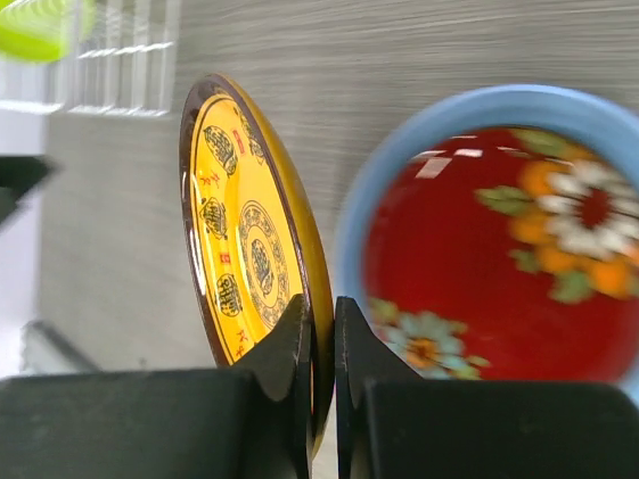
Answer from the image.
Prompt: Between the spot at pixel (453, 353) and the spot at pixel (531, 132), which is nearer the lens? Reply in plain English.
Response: The spot at pixel (531, 132) is nearer the lens.

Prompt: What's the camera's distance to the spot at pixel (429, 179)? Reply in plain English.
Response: Its depth is about 0.253 m.

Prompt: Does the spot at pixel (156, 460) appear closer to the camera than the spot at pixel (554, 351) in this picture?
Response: Yes.

